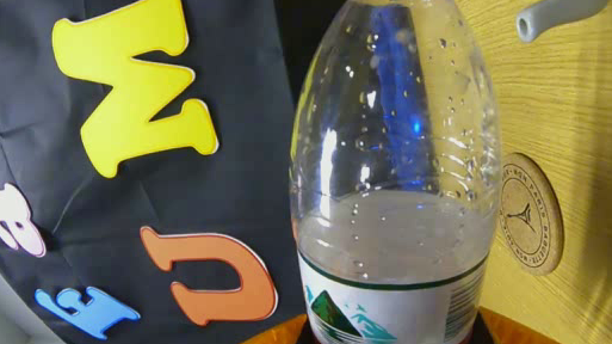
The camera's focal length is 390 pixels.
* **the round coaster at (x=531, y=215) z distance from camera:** 25.2 centimetres.
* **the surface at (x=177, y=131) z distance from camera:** 66.4 centimetres.
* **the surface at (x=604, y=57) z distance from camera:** 13.8 centimetres.
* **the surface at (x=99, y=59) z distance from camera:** 62.8 centimetres.
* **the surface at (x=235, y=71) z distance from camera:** 61.7 centimetres.
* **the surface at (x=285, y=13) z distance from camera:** 57.6 centimetres.
